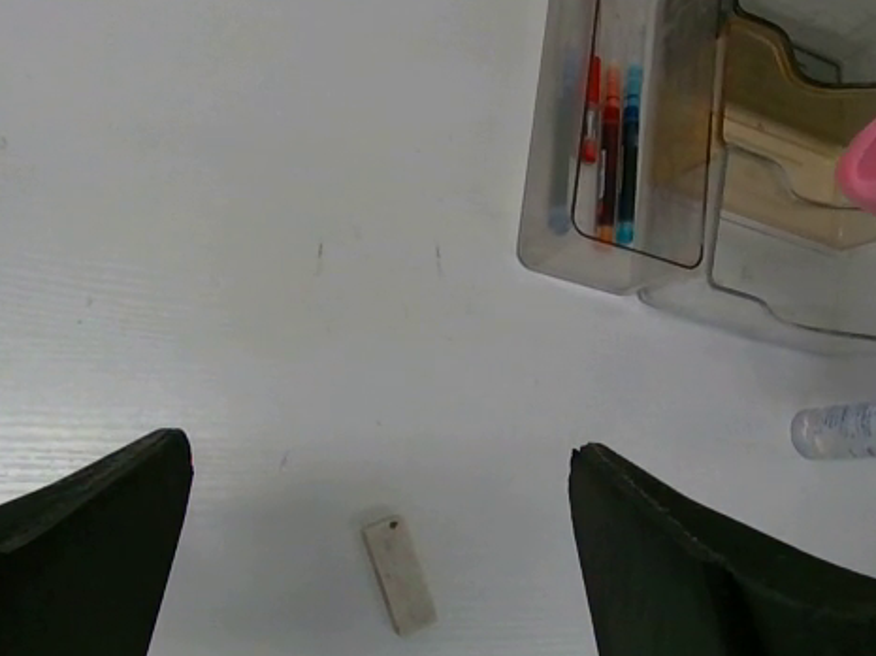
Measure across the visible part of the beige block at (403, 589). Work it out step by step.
True span ≈ 5.9 cm
Endpoints: (379, 516), (417, 631)
Apparent span = √((417 - 379)² + (631 - 516)²) = 121 px
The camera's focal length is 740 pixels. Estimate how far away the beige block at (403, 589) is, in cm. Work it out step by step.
Distance = focal length · true span / apparent span = 740 · 5.9 / 121 = 36.1 cm
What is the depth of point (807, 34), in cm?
49.9
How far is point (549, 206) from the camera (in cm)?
41.8
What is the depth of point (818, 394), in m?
0.468
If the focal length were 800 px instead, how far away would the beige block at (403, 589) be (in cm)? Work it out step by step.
Distance = focal length · true span / apparent span = 800 · 5.9 / 121 = 39.0 cm
